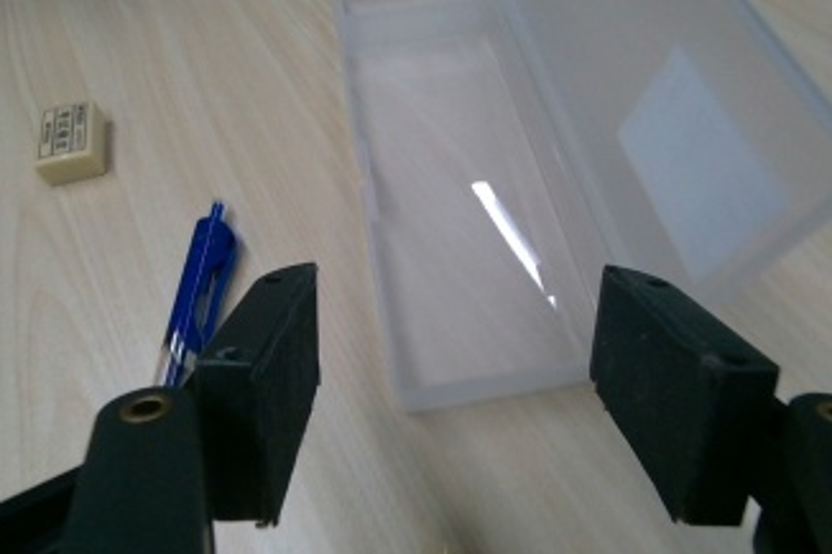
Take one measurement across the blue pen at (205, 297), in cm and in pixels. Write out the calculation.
Real size ≈ 1.3 cm
Endpoints: (180, 290), (219, 301)
Size in pixels = √((219 − 180)² + (301 − 290)²) = 41 px
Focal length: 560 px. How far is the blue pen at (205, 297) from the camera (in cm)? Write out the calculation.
Distance = focal length × real size / size in pixels = 560 × 1.3 / 41 = 17.8 cm
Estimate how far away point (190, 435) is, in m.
0.062
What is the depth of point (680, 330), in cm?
7.7
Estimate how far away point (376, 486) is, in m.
0.156
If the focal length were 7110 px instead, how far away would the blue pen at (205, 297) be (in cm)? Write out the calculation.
Distance = focal length × real size / size in pixels = 7110 × 1.3 / 41 = 225.4 cm
